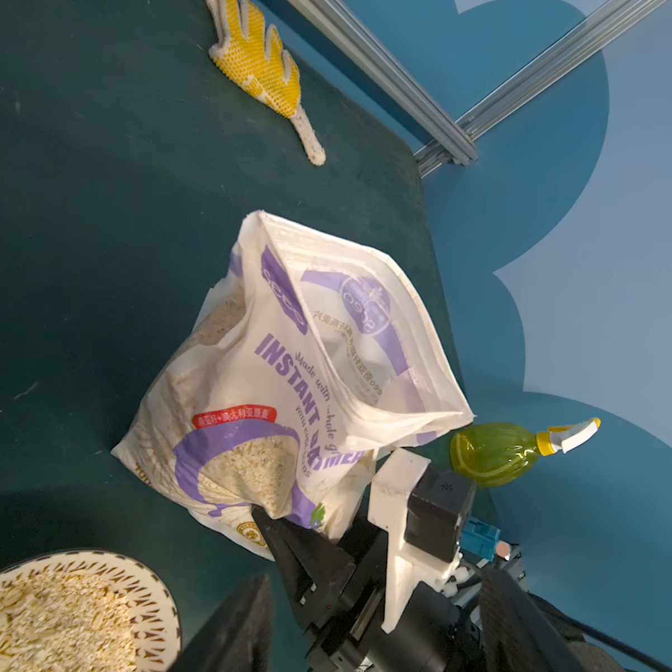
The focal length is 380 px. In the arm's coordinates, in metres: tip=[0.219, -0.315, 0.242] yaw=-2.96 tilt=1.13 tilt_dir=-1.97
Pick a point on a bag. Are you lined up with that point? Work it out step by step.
Bag: at (289, 372)
Where the gripper would land if lowered straight down: (128, 550)
Gap right in the image ≈ 0.008 m
Gap up in the image ≈ 0.067 m
Image right, in the arm's axes = (cos(yaw), sin(yaw)) = (cos(-2.96), sin(-2.96)) = (-0.984, -0.181)
Image up, in the arm's axes = (-sin(yaw), cos(yaw)) = (0.181, -0.984)
Move = gap right × image right + gap up × image up = 0.008 × (-0.984, -0.181) + 0.067 × (0.181, -0.984) = (0.004, -0.067) m
New position = tip + move = (0.219, -0.315) + (0.004, -0.067) = (0.223, -0.382) m
Distance to move = √(0.004² + (-0.067)²) = 0.067 m
Lined up (within 0.02 m)? 0.067 ≥ 0.02, so no
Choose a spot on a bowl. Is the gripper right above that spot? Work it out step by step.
Bowl: at (120, 569)
Where the gripper would land if lowered straight down: (128, 550)
Gap right in the image ≈ -0.001 m
Gap up in the image ≈ -0.009 m
Image right, in the arm's axes = (cos(yaw), sin(yaw)) = (cos(-2.96), sin(-2.96)) = (-0.984, -0.181)
Image up, in the arm's axes = (-sin(yaw), cos(yaw)) = (0.181, -0.984)
Move = gap right × image right + gap up × image up = -0.001 × (-0.984, -0.181) + (-0.009) × (0.181, -0.984) = (-0.001, 0.009) m
New position = tip + move = (0.219, -0.315) + (-0.001, 0.009) = (0.218, -0.306) m
Distance to move = √((-0.001)² + 0.009²) = 0.009 m
Lined up (within 0.02 m)? 0.009 < 0.02, so yes
